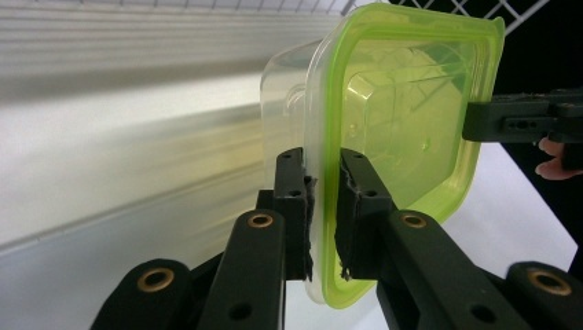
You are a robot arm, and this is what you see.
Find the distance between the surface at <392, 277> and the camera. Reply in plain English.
Maybe 7.3 centimeters.
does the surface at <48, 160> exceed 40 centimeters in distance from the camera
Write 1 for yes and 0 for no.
0
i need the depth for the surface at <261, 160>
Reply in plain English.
The depth is 22.2 centimeters.
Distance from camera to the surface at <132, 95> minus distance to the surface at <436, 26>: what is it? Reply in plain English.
Roughly 5.7 centimeters farther from the camera.
